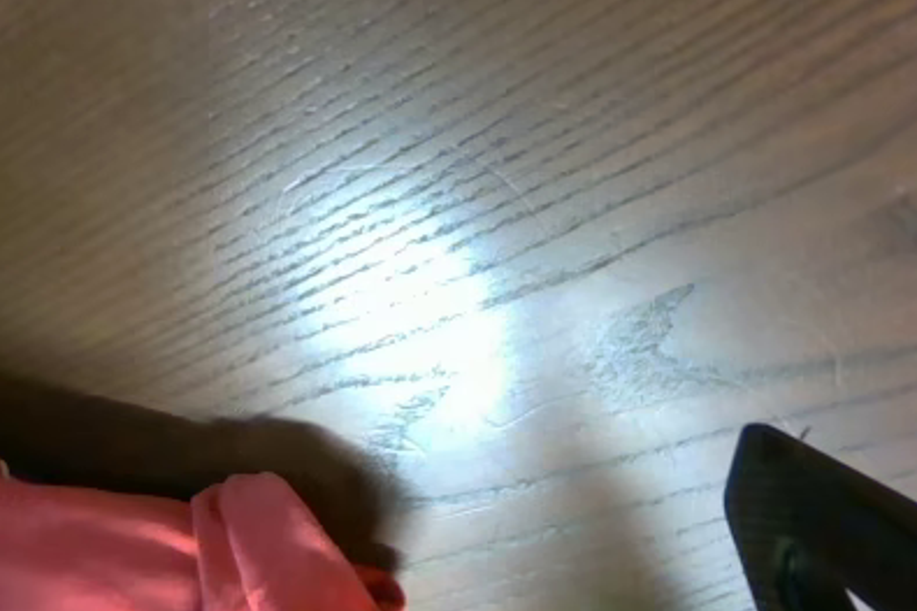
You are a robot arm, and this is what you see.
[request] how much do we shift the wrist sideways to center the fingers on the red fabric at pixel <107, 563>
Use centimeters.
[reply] 7.3 left
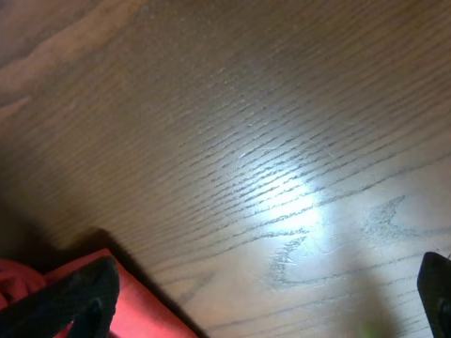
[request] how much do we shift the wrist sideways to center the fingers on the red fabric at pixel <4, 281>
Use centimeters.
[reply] 19.2 left
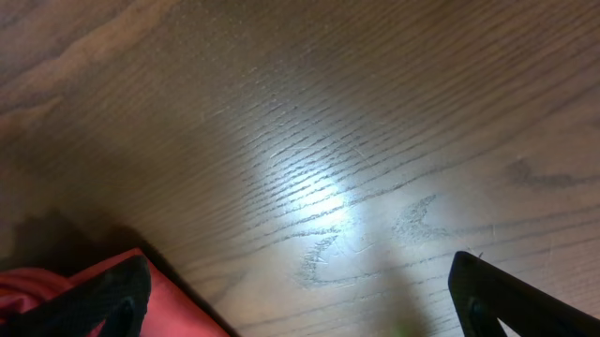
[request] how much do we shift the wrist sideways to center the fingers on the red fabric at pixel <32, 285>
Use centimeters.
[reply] 19.3 left
